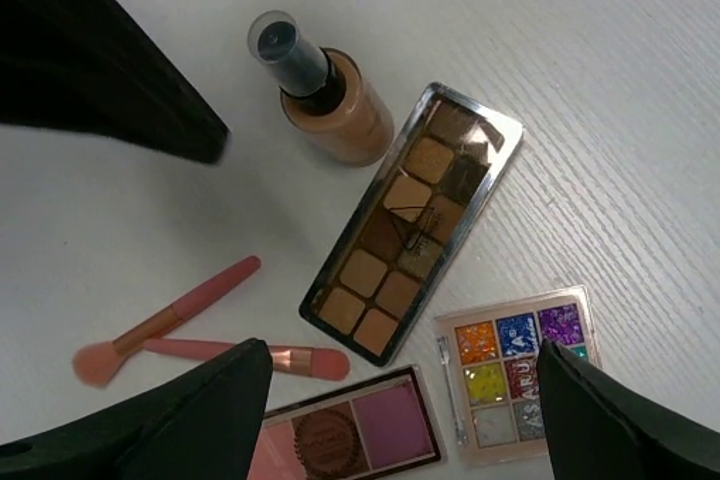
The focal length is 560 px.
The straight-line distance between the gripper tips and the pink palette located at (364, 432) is 125 mm.
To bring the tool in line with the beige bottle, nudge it left.
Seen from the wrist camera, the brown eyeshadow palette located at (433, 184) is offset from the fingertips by 9 mm right.
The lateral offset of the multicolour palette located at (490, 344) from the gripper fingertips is 35 mm right.
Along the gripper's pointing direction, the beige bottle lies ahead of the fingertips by 116 mm.
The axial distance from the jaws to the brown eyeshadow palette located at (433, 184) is 125 mm.
